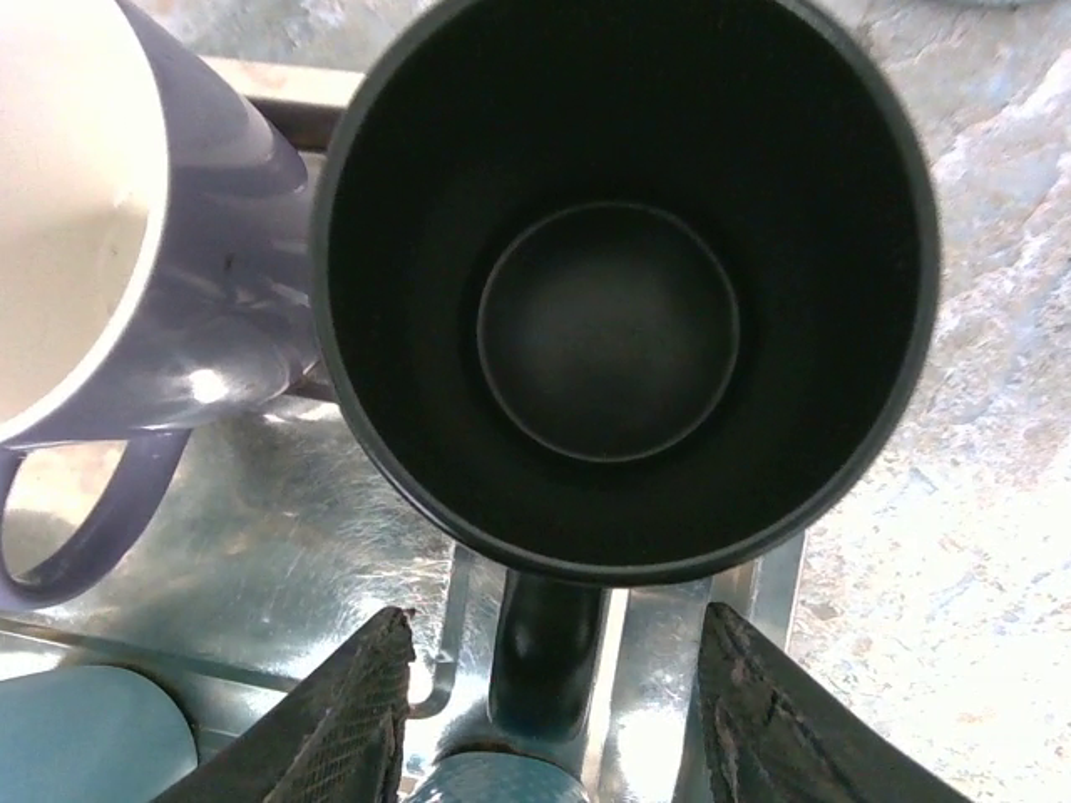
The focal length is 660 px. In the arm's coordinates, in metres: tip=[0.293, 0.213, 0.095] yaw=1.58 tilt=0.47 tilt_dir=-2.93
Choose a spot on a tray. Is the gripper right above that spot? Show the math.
Tray: pixel (300, 551)
Going straight down, the gripper lands at: (585, 530)
Offset right in the picture ≈ -0.081 m
Offset up in the picture ≈ -0.007 m
Picture right, in the arm's axes = (cos(yaw), sin(yaw)) = (cos(1.58), sin(1.58)) = (-0.009, 1.000)
Picture up, in the arm's axes = (-sin(yaw), cos(yaw)) = (-1.000, -0.009)
Move = offset right * picture right + offset up * picture up = -0.081 * (-0.009, 1.000) + (-0.007) * (-1.000, -0.009) = (0.008, -0.081) m
Target = tip + move = (0.293, 0.213) + (0.008, -0.081) = (0.301, 0.132) m
Length of the move = sqrt(0.008^2 + (-0.081)^2) = 0.081 m
Lined up (within 0.02 m)? 0.081 >= 0.02, so no
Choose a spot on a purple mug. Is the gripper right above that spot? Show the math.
Purple mug: pixel (201, 285)
Going straight down, the gripper lands at: (585, 530)
Offset right in the picture ≈ -0.061 m
Offset up in the picture ≈ 0.056 m
Picture right, in the arm's axes = (cos(yaw), sin(yaw)) = (cos(1.58), sin(1.58)) = (-0.009, 1.000)
Picture up, in the arm's axes = (-sin(yaw), cos(yaw)) = (-1.000, -0.009)
Move = offset right * picture right + offset up * picture up = -0.061 * (-0.009, 1.000) + 0.056 * (-1.000, -0.009) = (-0.055, -0.062) m
Target = tip + move = (0.293, 0.213) + (-0.055, -0.062) = (0.238, 0.151) m
Length of the move = sqrt((-0.055)^2 + (-0.062)^2) = 0.083 m
Lined up (within 0.02 m)? 0.083 >= 0.02, so no
